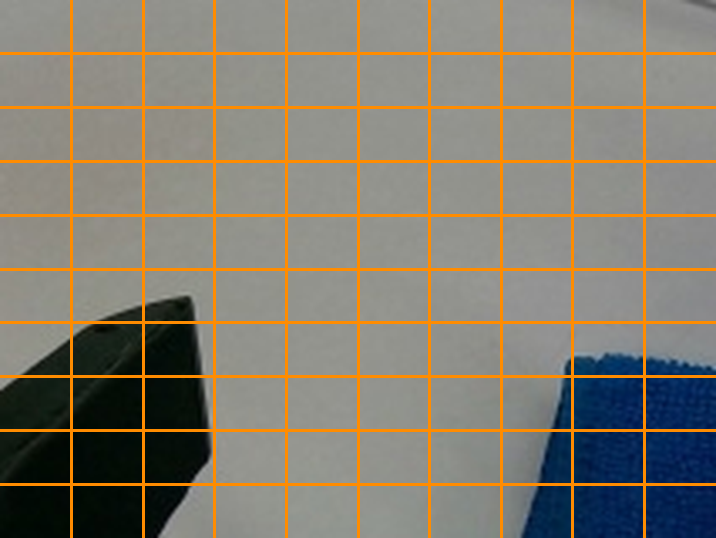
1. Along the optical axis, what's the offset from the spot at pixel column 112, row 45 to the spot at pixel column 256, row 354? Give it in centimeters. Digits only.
-10.9
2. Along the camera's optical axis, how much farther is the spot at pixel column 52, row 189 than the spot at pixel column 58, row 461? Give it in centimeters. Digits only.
17.6
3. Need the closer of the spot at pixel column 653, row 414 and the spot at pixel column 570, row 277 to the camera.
spot at pixel column 653, row 414
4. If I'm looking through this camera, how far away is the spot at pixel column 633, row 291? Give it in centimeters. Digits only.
15.8
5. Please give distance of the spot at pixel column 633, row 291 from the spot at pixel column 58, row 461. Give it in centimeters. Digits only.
12.5
